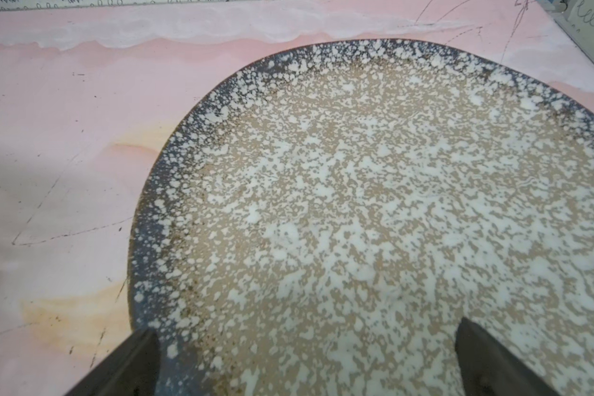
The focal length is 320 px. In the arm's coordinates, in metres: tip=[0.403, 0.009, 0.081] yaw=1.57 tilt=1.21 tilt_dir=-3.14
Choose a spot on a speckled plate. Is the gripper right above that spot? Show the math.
Speckled plate: pixel (393, 205)
Spot straight below the gripper: (307, 380)
Error right in the image ≈ 0.049 m
Error up in the image ≈ 0.080 m
Image right, in the arm's axes = (cos(yaw), sin(yaw)) = (cos(1.57), sin(1.57)) = (0.001, 1.000)
Image up, in the arm's axes = (-sin(yaw), cos(yaw)) = (-1.000, 0.001)
Move = error right × image right + error up × image up = 0.049 × (0.001, 1.000) + 0.080 × (-1.000, 0.001) = (-0.080, 0.049) m
Goal = tip + move = (0.403, 0.009) + (-0.080, 0.049) = (0.323, 0.058) m
Length of the move = √((-0.080)² + 0.049²) = 0.094 m
Lined up (within 0.02 m)? 0.094 ≥ 0.02, so no
